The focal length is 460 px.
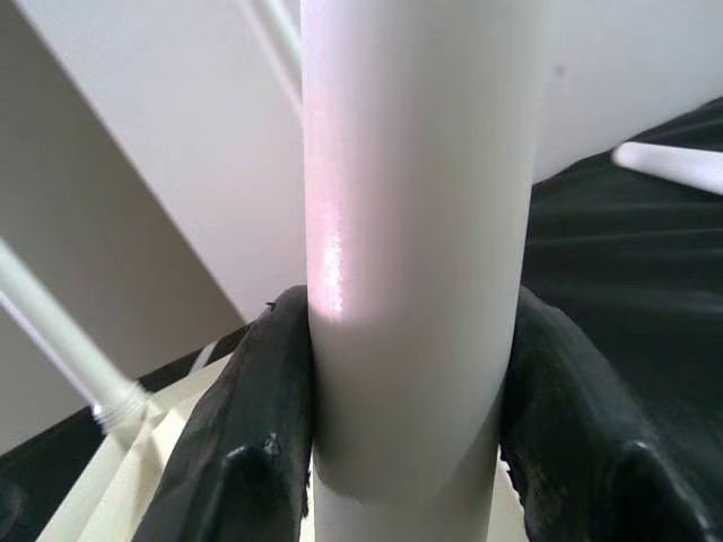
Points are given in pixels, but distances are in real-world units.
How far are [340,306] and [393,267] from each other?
0.42 inches

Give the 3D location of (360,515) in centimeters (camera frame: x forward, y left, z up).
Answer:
(7.5, 0.0, -4.1)

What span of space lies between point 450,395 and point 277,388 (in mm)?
25

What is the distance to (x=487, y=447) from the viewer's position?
2.92 inches

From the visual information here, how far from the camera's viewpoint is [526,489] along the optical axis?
6.6 centimetres

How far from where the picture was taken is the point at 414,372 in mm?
65

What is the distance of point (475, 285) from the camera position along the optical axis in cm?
6.3

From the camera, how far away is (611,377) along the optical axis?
6.1 cm

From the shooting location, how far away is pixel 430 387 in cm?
6.6

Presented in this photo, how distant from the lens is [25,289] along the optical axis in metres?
0.453

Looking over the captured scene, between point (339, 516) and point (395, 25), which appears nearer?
point (395, 25)

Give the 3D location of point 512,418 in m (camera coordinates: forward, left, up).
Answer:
(0.072, -0.024, -0.024)

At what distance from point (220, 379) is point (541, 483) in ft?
0.153

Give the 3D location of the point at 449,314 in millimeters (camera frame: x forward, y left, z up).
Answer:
(63, -12, -7)

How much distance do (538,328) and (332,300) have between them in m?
0.032

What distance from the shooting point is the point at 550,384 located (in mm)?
63

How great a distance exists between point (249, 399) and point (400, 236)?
0.029 metres

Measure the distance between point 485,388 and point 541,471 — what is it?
13 millimetres

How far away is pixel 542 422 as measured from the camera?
0.207 feet
